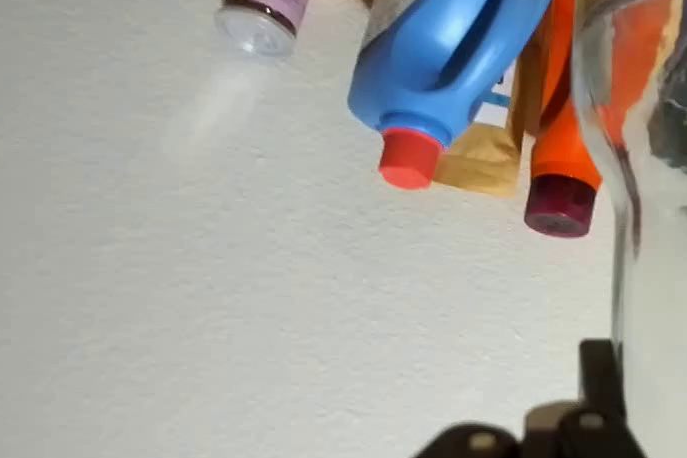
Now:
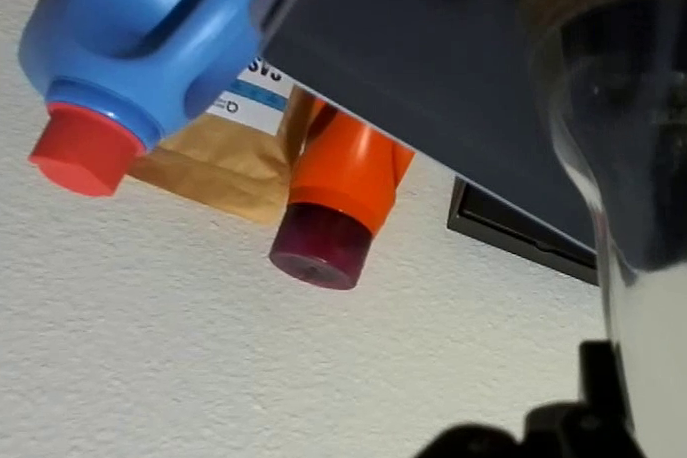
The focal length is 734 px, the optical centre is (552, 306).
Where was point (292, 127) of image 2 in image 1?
[515, 118]
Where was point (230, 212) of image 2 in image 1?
[478, 191]
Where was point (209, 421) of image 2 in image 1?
[485, 350]
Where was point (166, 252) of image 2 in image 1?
[437, 228]
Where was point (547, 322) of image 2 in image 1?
out of view
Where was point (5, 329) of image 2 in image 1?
[344, 295]
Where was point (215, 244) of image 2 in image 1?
[469, 217]
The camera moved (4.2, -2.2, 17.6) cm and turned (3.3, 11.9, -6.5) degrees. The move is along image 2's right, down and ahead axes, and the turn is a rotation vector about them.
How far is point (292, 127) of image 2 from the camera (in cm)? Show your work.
In image 1: (515, 118)
Lens distortion: small
With the camera's turn undone = (515, 118) rotated by (-3.3, -11.9, 6.5) degrees = (380, 146)
Disparity in x = 380 − 292 = 88 px
Pixels from centre = 380 − 552 = -172 px
Depth = (focal length × move right − pixels from centre × move ahead) ÷ disparity = (734 × 4.2 − (-172) × 17.6) ÷ 88 = (3082.8 − (-3027.2)) ÷ 88 = 6110 ÷ 88 = 69.4 cm
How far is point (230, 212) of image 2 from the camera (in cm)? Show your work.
In image 1: (478, 191)
Lens distortion: small
With the camera's turn undone = (478, 191) rotated by (-3.3, -11.9, 6.5) degrees = (332, 213)
Disparity in x = 332 − 230 = 102 px
Pixels from centre = 332 − 552 = -220 px
Depth = (focal length × move right − pixels from centre × move ahead) ÷ disparity = (734 × 4.2 − (-220) × 17.6) ÷ 102 = (3082.8 − (-3872)) ÷ 102 = 6954.8 ÷ 102 = 68.2 cm
